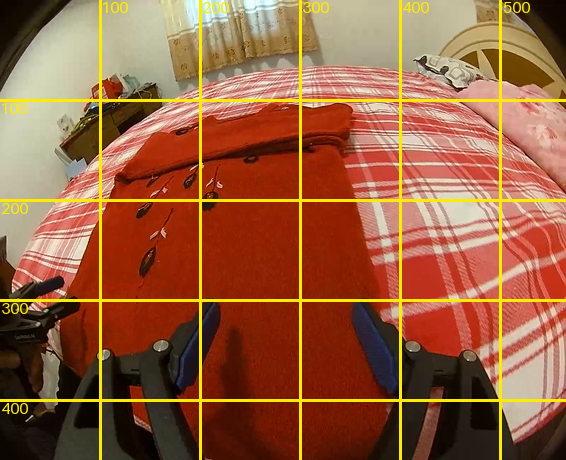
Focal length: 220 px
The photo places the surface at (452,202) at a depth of 15.2 centimetres.
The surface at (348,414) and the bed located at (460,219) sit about 16.7 centimetres from each other.
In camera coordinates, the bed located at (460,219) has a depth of 13.9 centimetres.
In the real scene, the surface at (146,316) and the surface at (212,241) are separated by 8.5 centimetres, point to point.
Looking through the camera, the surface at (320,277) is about 13.9 centimetres away.
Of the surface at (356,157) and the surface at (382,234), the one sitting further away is the surface at (356,157).
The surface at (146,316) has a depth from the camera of 13.9 centimetres.
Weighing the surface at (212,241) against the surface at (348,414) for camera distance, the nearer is the surface at (348,414).
